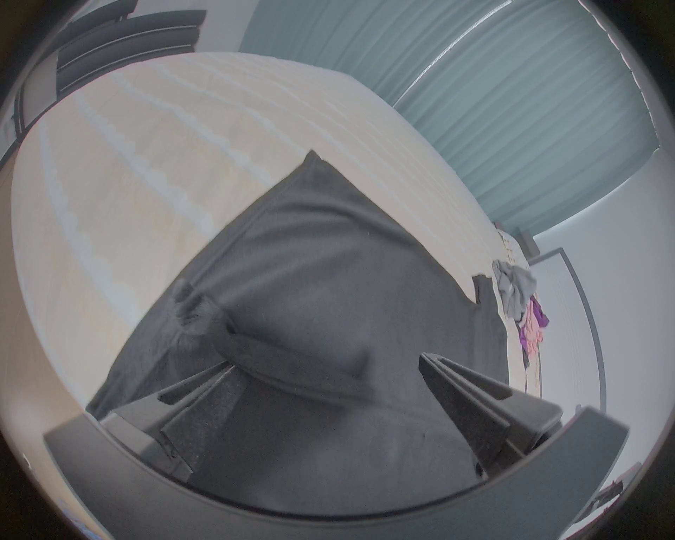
The depth of point (294, 309) is 4.9 in.
Looking at point (496, 247) and point (281, 253), the camera sits closer to point (281, 253).
The depth of point (380, 168) exceeds that of point (397, 245) by 3.3 in.
